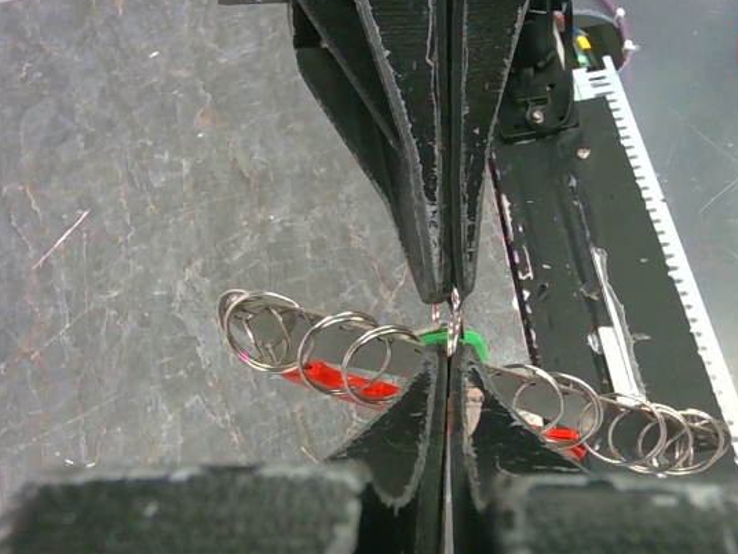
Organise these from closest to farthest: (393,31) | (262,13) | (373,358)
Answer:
(393,31)
(373,358)
(262,13)

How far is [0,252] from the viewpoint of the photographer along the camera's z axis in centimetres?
58.8

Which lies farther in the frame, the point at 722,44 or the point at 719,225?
the point at 722,44

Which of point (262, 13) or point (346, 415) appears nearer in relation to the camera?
point (346, 415)

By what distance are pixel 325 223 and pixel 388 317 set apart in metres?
0.108

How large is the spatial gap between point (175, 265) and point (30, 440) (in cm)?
16.8

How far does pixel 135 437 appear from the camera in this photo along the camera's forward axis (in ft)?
1.531

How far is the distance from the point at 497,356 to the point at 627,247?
13.3cm

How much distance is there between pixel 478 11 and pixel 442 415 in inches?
3.05

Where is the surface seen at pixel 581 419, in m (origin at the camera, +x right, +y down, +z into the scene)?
(0.057, 0.038, 0.152)

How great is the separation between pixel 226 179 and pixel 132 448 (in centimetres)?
24.3

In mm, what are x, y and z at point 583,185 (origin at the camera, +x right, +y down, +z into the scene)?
(177, -76, 473)

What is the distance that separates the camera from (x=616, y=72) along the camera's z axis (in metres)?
0.523

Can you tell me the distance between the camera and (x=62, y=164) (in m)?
0.627

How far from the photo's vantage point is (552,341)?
421mm

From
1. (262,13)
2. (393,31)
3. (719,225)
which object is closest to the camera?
(393,31)

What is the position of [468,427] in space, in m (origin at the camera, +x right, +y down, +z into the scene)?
(0.016, 0.024, 0.092)

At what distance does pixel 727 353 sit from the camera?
38.3 cm

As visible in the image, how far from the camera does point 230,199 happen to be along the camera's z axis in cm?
55.6

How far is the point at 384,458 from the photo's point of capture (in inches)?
3.21

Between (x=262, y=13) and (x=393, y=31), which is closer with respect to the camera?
(x=393, y=31)

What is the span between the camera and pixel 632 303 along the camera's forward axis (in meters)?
0.416
